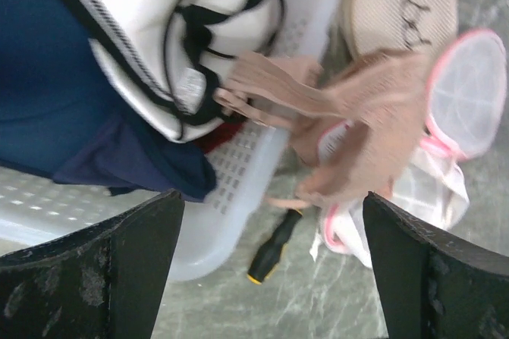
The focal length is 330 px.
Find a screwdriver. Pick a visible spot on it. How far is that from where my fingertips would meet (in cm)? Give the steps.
Where the fingertips would meet: pixel (271, 197), depth ≈ 14.9 cm
Screwdriver: pixel (266, 258), depth ≈ 32.5 cm
Ahead = object depth − fingertip depth = 32.5 − 14.9 = 17.6 cm
Right of the fingertips ≈ -1.2 cm
Down from the fingertips ≈ 8.2 cm
Total distance = √(ahead² + right² + down²) = √(17.6² + (-1.2)² + 8.2²) = 19.5 cm
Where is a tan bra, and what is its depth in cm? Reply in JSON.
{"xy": [374, 95], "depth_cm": 20.6}
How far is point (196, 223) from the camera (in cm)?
24.6
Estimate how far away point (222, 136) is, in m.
0.265
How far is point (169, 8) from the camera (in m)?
0.210
